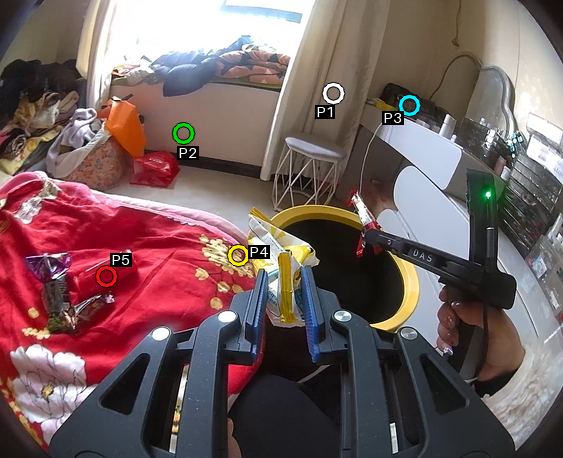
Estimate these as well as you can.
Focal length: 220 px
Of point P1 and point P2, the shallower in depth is point P1.
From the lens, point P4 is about 34 cm away.
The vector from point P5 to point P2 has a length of 148 cm.
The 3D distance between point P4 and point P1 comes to 121 cm.
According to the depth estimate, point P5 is 19 cm from the camera.
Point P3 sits 95 cm from the camera.
